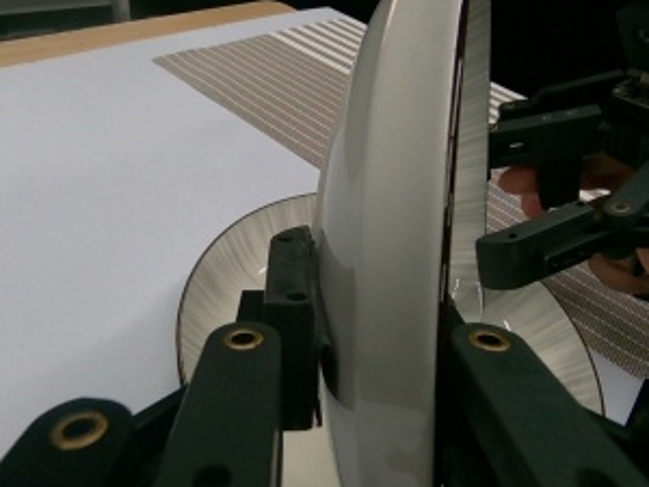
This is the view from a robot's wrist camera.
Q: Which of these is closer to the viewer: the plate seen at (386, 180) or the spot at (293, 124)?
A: plate seen at (386, 180)
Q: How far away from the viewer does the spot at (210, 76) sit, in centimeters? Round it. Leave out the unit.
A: 42
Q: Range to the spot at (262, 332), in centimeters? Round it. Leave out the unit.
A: 8
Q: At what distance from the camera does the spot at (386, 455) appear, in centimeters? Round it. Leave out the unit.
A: 7
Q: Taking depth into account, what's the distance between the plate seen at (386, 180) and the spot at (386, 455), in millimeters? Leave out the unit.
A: 42
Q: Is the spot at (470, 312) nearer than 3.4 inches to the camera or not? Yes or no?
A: No
